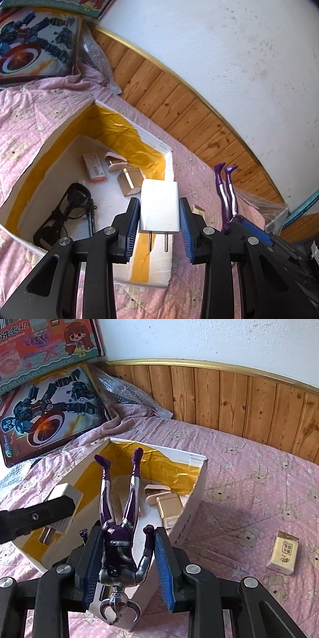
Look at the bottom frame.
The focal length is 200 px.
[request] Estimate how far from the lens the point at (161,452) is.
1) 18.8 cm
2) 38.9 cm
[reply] 2) 38.9 cm
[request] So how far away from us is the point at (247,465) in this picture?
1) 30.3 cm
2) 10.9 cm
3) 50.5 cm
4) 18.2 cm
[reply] 3) 50.5 cm
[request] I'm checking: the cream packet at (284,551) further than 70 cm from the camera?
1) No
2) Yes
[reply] 1) No
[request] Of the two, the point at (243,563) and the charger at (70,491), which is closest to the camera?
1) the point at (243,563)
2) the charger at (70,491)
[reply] 2) the charger at (70,491)
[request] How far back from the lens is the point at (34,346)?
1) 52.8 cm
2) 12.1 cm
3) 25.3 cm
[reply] 1) 52.8 cm
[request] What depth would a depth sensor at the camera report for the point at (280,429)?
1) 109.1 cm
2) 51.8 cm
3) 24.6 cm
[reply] 2) 51.8 cm
